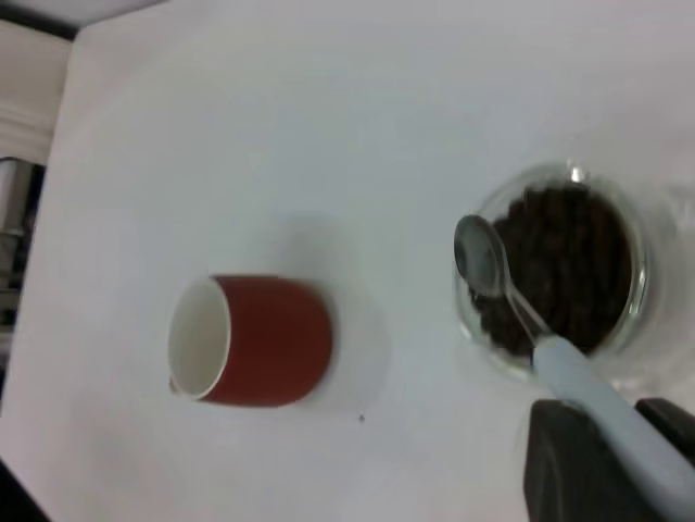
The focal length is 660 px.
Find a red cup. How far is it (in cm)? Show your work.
Pixel: (250, 342)
Edge pixels: (167, 341), (331, 341)
Size in the image = 331 - 167 = 164 px
Physical size: about 11.2 cm
Distance = focal length * physical size / size in the image = 660 * 11.2 / 164 = 45.1 cm
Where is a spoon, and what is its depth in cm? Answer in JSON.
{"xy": [659, 472], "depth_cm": 11.7}
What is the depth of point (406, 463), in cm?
40.6
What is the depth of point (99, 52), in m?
0.837
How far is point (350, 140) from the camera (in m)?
0.478
